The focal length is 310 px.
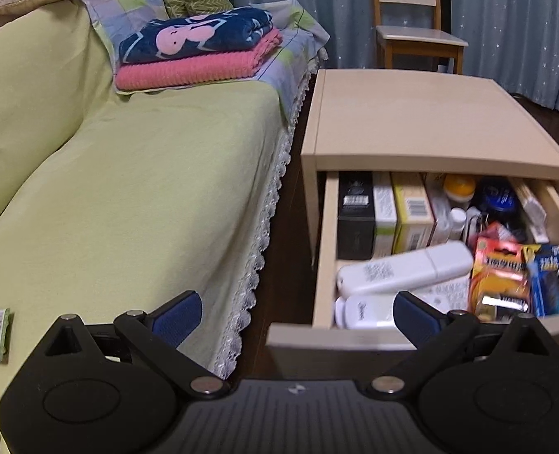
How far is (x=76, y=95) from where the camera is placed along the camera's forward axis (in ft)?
2.427

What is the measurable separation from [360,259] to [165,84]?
81.7 cm

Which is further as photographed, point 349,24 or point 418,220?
point 349,24

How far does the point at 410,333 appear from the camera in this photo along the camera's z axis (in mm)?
108

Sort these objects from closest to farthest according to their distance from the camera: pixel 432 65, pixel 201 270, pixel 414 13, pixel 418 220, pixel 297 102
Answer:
pixel 418 220 < pixel 201 270 < pixel 297 102 < pixel 414 13 < pixel 432 65

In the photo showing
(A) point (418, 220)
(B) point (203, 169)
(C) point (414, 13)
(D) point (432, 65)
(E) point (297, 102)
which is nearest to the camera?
(A) point (418, 220)

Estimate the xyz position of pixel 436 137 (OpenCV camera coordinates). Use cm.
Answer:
(20.5, -11.7, 35.5)

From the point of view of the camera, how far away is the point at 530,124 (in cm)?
36.0

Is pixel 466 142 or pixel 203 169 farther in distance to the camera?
pixel 203 169

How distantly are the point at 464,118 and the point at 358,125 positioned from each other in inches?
6.89

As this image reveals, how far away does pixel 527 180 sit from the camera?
0.348 m

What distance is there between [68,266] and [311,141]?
391mm

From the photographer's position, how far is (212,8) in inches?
41.33

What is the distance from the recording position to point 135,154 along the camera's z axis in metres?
0.560

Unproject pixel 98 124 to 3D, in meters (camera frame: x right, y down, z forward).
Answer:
(-0.537, -0.291, 0.753)

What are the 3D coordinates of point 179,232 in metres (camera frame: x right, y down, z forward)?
(-0.139, 0.008, 0.413)

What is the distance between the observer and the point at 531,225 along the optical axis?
0.334 metres

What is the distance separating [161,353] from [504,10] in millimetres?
2055

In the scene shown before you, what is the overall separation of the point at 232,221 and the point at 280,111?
50.6 cm

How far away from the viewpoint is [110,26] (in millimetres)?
751

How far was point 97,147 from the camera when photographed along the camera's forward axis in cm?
63.5

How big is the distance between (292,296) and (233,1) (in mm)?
1613
